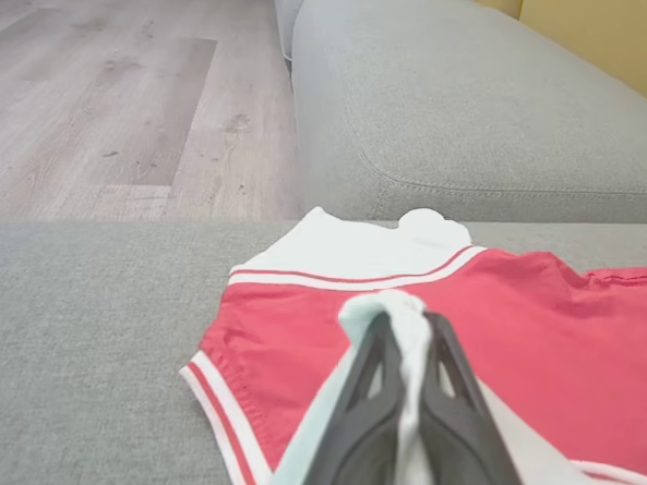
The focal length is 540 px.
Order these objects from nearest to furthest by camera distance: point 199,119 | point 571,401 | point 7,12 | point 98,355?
1. point 571,401
2. point 98,355
3. point 199,119
4. point 7,12

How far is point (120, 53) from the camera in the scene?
1938 millimetres

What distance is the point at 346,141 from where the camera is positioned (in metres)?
0.64

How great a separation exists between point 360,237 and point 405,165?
232mm

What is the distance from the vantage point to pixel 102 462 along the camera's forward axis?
0.21 meters

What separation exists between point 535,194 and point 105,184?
3.014ft

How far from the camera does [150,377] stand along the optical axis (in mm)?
244

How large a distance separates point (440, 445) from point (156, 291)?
9.90 inches

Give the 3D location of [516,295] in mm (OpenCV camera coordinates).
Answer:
(108, 30, 286)

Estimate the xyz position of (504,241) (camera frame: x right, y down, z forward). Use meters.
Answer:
(0.131, -0.001, 0.373)

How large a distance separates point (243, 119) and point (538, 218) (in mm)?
1116

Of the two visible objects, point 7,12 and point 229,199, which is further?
point 7,12

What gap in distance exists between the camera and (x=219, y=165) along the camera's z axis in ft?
4.19

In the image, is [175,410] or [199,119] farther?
[199,119]

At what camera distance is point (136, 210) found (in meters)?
1.09

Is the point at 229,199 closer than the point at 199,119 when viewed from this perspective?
Yes

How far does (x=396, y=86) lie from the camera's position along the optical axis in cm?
71.4

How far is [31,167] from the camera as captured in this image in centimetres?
121.8

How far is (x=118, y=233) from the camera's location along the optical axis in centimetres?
35.8

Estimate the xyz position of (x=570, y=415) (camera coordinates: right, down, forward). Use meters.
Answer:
(0.109, 0.077, 0.219)

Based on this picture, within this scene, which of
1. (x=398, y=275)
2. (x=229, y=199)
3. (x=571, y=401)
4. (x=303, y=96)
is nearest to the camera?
(x=571, y=401)

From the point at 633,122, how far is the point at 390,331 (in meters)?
0.72

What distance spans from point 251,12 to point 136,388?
8.814 ft
